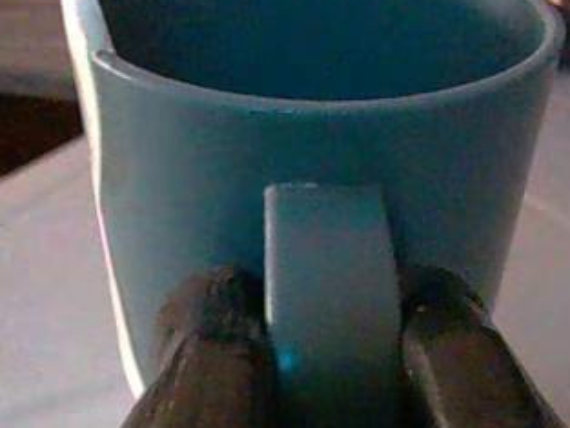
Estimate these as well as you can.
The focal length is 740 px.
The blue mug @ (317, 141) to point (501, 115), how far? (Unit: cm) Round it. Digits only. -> 3
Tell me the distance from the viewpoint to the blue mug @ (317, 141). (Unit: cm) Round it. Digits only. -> 9
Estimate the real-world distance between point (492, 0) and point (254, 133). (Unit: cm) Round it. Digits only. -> 7
